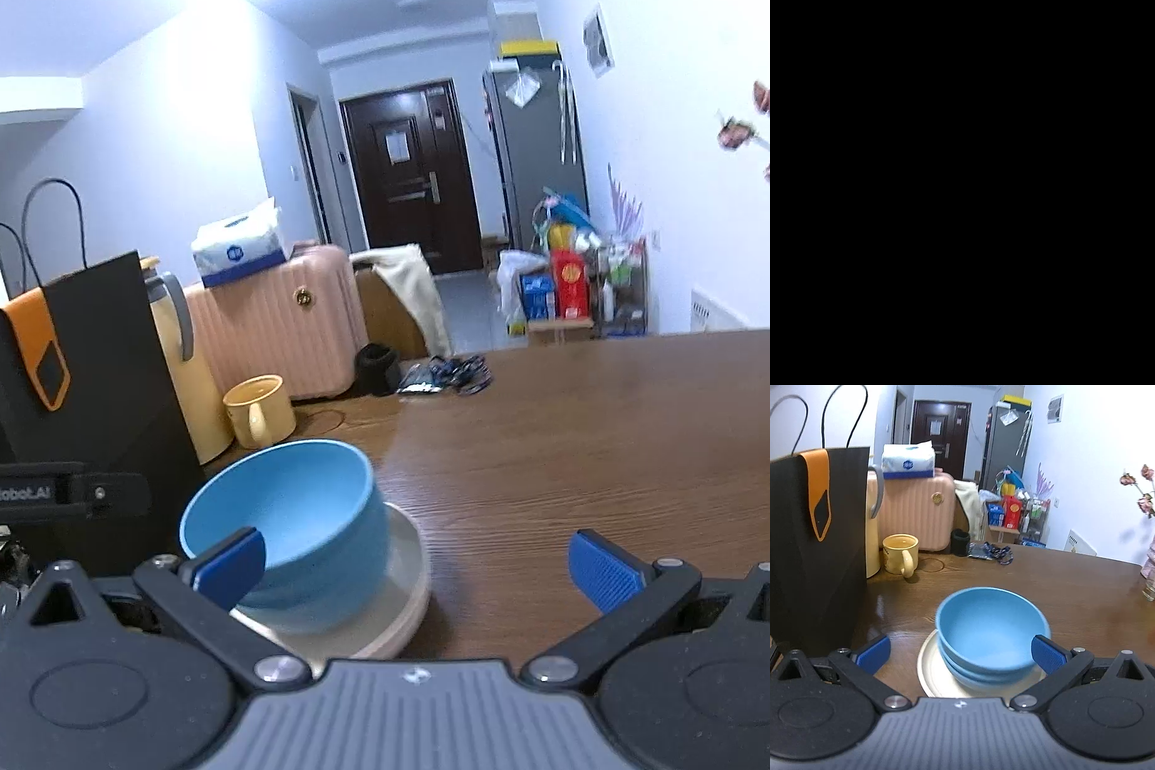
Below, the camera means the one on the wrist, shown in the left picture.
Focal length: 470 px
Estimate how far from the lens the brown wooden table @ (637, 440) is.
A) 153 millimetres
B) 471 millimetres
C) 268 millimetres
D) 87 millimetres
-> B
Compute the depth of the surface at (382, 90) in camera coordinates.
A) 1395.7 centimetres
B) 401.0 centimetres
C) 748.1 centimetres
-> B
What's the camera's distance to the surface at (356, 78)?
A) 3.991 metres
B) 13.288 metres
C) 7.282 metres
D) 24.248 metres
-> A
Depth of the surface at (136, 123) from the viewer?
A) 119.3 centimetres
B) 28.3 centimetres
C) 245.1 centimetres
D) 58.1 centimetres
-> C
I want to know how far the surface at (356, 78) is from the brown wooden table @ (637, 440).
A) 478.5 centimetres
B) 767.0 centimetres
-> A
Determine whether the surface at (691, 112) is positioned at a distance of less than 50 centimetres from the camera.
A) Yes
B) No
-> B
